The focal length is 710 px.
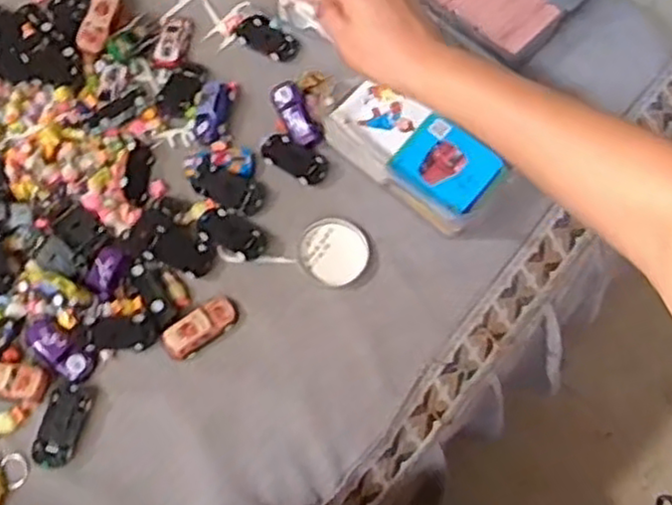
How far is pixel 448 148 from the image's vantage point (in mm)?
626

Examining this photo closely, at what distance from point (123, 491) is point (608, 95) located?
1.991 feet

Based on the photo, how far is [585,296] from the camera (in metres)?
0.78

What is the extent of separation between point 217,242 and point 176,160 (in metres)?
0.10

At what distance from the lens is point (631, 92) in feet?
2.48

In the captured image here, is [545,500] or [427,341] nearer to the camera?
[427,341]

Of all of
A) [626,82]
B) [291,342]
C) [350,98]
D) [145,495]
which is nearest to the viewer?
[145,495]

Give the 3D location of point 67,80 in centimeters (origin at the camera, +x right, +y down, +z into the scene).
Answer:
(-26.2, -16.8, 68.9)

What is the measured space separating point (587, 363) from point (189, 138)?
27.53 inches

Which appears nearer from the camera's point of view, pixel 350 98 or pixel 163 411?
pixel 163 411

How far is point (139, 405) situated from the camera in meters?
0.57

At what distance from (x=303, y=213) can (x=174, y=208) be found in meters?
0.12

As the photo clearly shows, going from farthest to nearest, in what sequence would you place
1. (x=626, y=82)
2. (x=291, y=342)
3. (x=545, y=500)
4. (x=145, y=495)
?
(x=545, y=500), (x=626, y=82), (x=291, y=342), (x=145, y=495)

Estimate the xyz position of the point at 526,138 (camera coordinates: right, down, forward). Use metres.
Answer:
(0.124, -0.074, 0.462)

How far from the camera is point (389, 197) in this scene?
65.0 cm

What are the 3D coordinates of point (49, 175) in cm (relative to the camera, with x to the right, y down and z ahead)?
(-26.3, -7.1, 64.9)

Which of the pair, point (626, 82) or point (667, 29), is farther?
point (667, 29)

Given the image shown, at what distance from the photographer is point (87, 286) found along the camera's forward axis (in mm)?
599

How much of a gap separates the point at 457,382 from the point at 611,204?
0.26 m

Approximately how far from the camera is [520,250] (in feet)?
2.17

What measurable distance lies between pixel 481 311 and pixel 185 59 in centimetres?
38.8

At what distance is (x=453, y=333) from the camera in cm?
63.3

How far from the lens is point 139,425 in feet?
1.84
